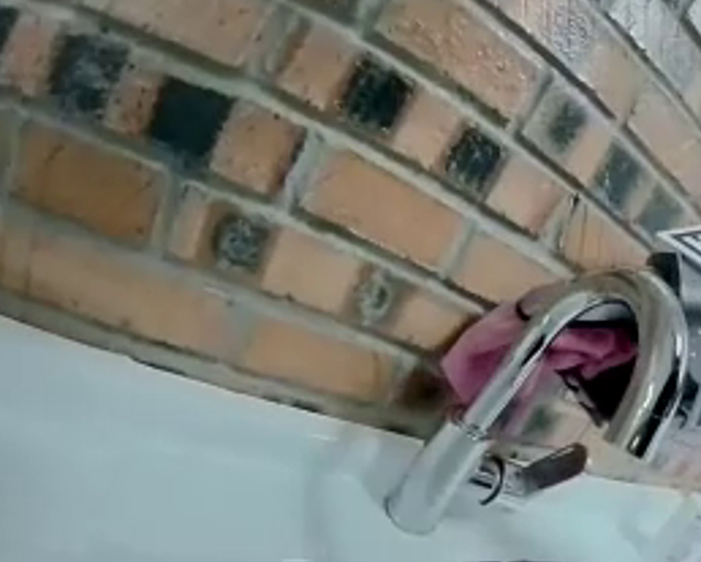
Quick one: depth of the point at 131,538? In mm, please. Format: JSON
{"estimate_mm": 223}
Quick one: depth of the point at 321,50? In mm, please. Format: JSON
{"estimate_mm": 252}
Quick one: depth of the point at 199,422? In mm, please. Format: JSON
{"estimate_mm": 300}
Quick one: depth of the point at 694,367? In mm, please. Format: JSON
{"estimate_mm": 185}
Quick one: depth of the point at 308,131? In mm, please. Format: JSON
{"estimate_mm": 268}
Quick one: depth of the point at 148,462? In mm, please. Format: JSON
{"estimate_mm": 269}
